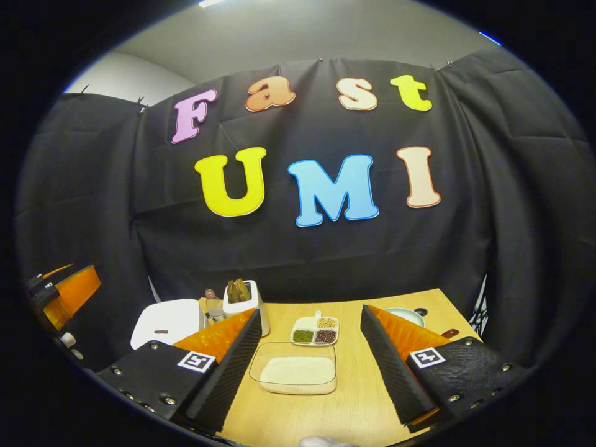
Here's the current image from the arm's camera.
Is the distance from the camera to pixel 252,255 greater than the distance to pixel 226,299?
yes
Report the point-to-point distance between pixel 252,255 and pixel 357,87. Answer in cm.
100.1
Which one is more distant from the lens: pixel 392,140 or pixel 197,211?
pixel 197,211
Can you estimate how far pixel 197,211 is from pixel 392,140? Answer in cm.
93.1
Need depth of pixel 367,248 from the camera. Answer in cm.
78.9
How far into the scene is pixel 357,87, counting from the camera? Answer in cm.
69.5
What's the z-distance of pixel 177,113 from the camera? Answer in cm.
77.9
